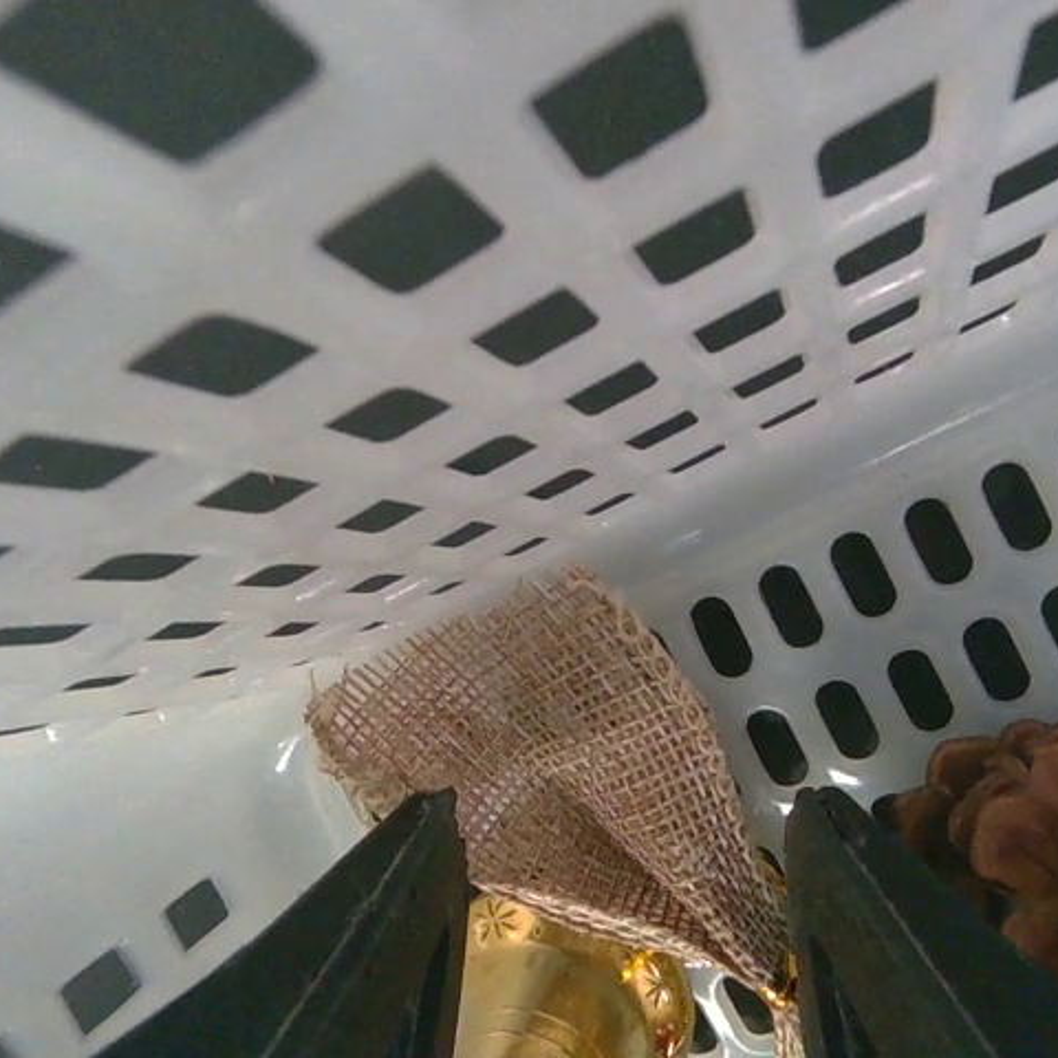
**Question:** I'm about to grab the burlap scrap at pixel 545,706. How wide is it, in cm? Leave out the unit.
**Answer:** 3.3

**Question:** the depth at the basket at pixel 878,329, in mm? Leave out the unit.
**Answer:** 73

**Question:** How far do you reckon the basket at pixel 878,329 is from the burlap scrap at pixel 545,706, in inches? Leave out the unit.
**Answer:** 2.2

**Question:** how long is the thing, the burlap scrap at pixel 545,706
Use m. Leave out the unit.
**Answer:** 0.048

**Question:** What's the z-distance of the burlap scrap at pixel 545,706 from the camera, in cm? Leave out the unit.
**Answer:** 10.3

